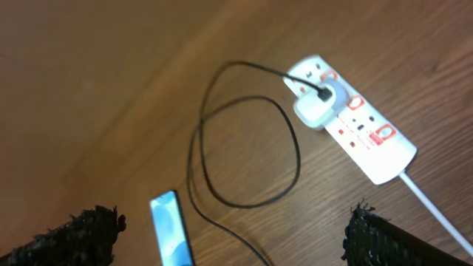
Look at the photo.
the phone left-right relation to gripper: left
forward gap from the fingertips along the gripper's axis to the phone: 10.7 inches
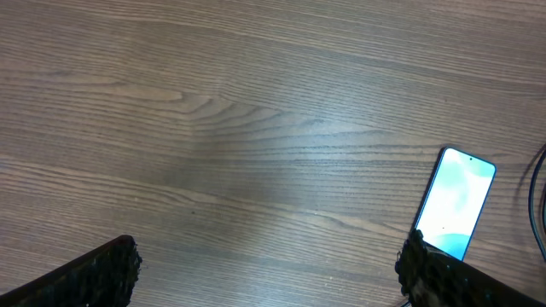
the phone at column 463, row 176 left-right relation to gripper: right
forward gap from the fingertips along the gripper's axis to the phone: 9.5 inches
